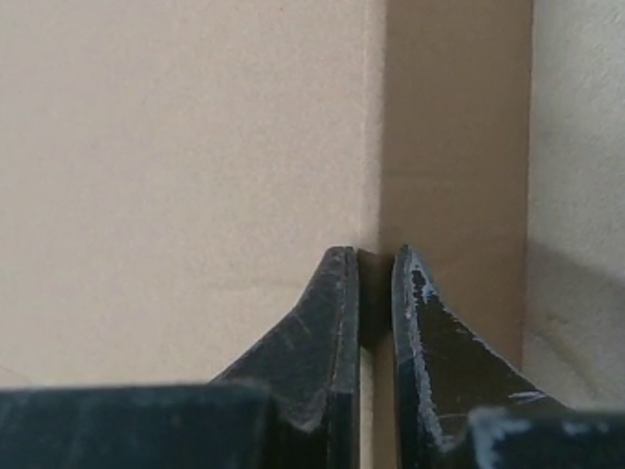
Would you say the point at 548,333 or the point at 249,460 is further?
the point at 548,333

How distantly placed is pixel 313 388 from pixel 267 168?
3.57 inches

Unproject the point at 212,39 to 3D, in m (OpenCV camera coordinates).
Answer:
(-0.024, -0.048, 0.177)

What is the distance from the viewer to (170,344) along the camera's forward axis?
0.196 meters

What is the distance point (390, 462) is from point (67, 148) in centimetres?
14.8

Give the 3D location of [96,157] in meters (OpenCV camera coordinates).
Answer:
(-0.063, -0.023, 0.219)

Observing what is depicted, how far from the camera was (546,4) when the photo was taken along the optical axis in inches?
6.84

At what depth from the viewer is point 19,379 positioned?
263mm

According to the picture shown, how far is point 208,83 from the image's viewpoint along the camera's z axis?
0.586 ft

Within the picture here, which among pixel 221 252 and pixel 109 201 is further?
pixel 109 201

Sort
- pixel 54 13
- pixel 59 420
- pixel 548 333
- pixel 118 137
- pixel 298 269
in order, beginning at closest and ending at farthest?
pixel 59 420 < pixel 298 269 < pixel 548 333 < pixel 118 137 < pixel 54 13

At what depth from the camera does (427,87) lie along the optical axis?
0.149m

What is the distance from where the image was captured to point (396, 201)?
143mm

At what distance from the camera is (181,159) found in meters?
0.188

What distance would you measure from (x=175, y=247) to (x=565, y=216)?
9.9 centimetres

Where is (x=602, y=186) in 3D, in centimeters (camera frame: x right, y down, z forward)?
(6.8, -1.1, 16.3)

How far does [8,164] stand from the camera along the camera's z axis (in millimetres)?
265

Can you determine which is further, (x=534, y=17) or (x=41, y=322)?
(x=41, y=322)

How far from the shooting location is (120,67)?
20.8 centimetres

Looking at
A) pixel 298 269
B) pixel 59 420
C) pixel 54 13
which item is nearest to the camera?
pixel 59 420

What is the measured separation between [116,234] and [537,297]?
11.8 centimetres

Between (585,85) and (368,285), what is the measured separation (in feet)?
0.248

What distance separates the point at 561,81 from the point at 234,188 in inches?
3.30
